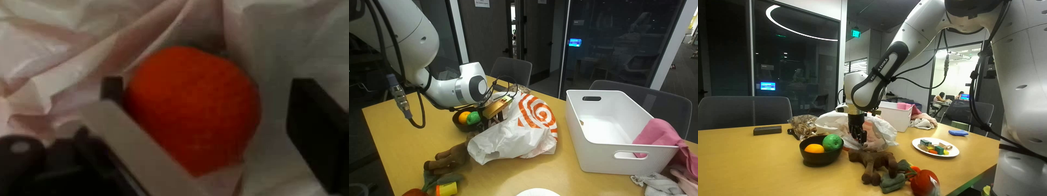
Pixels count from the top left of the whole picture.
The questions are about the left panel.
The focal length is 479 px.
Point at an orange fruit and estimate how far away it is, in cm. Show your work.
Pixel: (193, 107)
Edges: (148, 58), (244, 149)
Size in pixels = √((244 - 148)² + (149 - 58)²) = 132 px
True size ≈ 4.1 cm
Distance from the camera = focal length · true size / size in pixels = 479 · 4.1 / 132 = 14.9 cm
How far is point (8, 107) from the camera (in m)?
0.178
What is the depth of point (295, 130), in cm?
16.2
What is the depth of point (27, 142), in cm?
11.3
